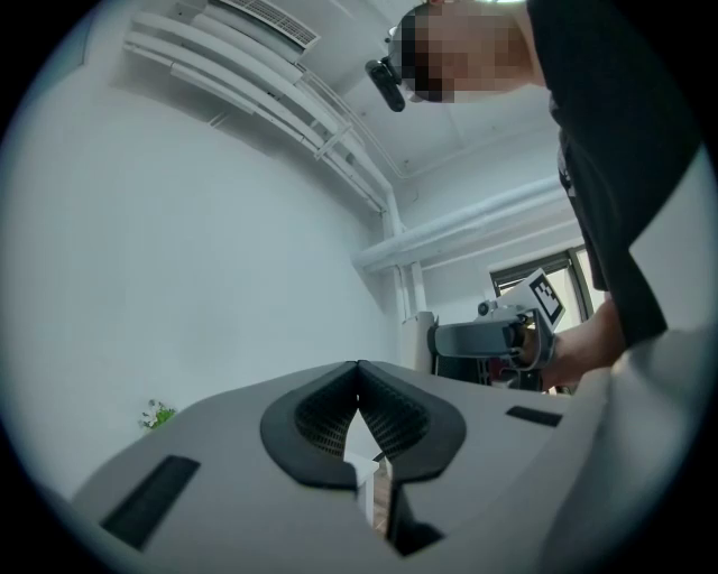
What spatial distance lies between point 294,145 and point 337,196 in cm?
67.0

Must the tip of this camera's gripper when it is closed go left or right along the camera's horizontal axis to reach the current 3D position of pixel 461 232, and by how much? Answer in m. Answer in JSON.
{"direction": "right", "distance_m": 0.747}

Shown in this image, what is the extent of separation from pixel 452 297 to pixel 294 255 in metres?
1.372

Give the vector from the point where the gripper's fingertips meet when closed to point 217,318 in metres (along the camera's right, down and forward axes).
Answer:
(-0.678, 0.093, 0.539)

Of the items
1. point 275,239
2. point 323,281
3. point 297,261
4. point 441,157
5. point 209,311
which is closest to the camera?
point 209,311

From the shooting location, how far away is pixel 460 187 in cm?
143.2

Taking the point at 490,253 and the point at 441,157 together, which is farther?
the point at 441,157

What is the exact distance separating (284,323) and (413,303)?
44.53 inches

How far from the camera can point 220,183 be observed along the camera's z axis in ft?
2.404

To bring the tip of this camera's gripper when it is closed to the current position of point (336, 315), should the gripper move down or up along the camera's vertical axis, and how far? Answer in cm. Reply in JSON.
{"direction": "down", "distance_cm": 15.8}

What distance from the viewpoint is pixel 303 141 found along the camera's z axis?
3.388 ft

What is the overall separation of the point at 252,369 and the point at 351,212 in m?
1.677

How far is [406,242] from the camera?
50.16 inches

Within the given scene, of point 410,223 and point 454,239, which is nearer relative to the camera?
point 454,239

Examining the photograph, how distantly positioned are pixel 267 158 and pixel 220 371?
1.450 m

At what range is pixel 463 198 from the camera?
1.395 meters

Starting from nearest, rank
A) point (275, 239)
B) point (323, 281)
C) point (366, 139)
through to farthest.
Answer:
point (275, 239) < point (323, 281) < point (366, 139)

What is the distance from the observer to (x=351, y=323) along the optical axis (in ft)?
4.534

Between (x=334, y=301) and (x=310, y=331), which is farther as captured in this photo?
(x=334, y=301)

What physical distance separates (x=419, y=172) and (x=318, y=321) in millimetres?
1953

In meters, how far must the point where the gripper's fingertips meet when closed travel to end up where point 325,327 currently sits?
1.107

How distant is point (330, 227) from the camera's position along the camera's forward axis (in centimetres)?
143.3

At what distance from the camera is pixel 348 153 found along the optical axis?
4.613ft

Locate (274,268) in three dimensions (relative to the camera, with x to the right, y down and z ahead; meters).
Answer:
(-0.516, -0.117, 0.950)

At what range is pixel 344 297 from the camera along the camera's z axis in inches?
54.59

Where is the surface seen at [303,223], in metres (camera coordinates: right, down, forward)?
(-0.430, -0.489, 1.204)

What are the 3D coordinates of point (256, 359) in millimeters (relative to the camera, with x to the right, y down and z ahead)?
(-531, 367, 750)
